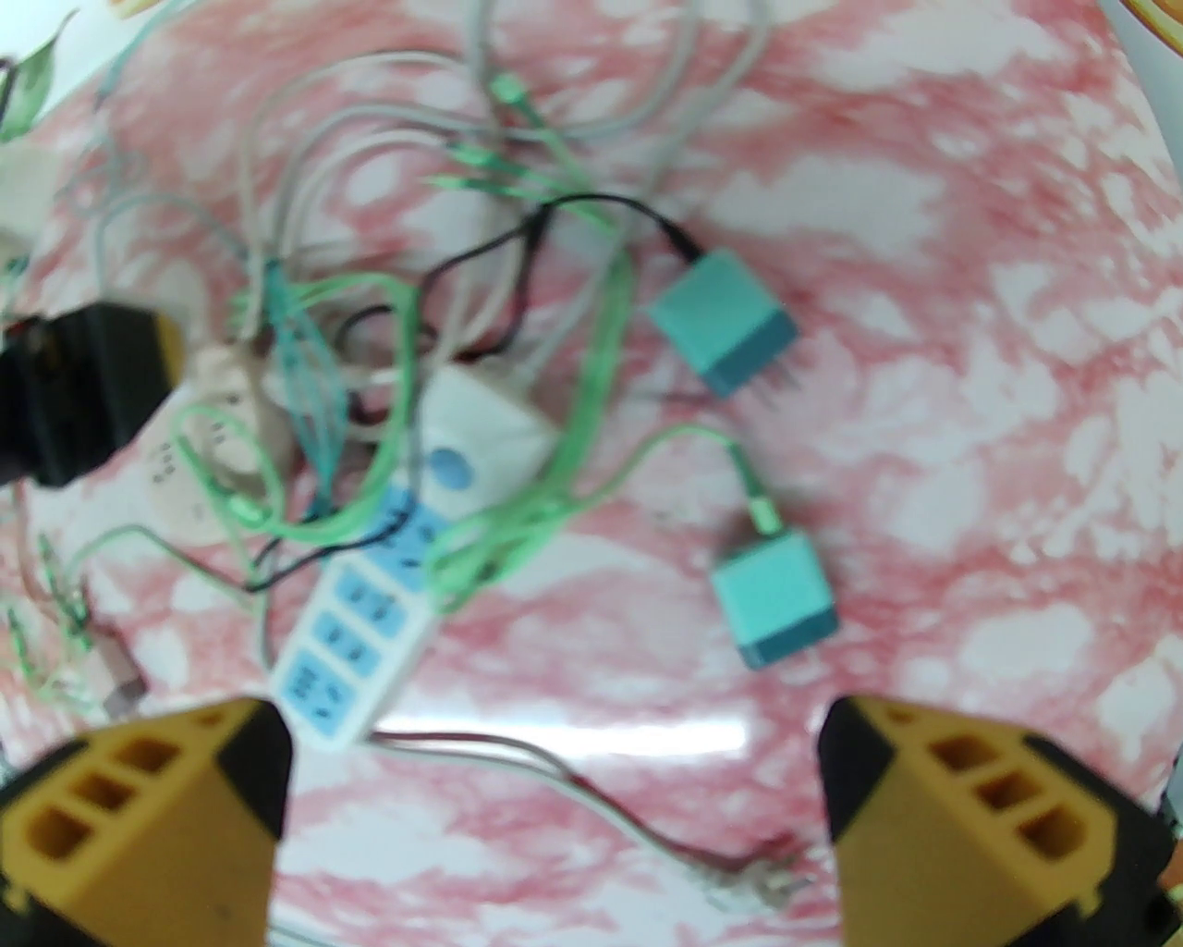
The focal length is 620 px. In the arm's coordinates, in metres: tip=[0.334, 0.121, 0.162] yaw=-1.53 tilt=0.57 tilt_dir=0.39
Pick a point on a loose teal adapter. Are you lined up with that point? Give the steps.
Loose teal adapter: pixel (776, 602)
Spot straight below the gripper: (646, 588)
Error right in the picture ~ 0.051 m
Error up in the picture ~ -0.002 m
Picture right, in the arm's axes = (cos(yaw), sin(yaw)) = (cos(-1.53), sin(-1.53)) = (0.041, -0.999)
Picture up, in the arm's axes = (-sin(yaw), cos(yaw)) = (0.999, 0.041)
Move = error right * picture right + error up * picture up = 0.051 * (0.041, -0.999) + (-0.002) * (0.999, 0.041) = (0.000, -0.051) m
Goal = tip + move = (0.334, 0.121) + (0.000, -0.051) = (0.334, 0.070) m
Distance to move = sqrt(0.000**2 + (-0.051)**2) = 0.051 m
Lined up (within 0.02 m)? 0.051 >= 0.02, so no
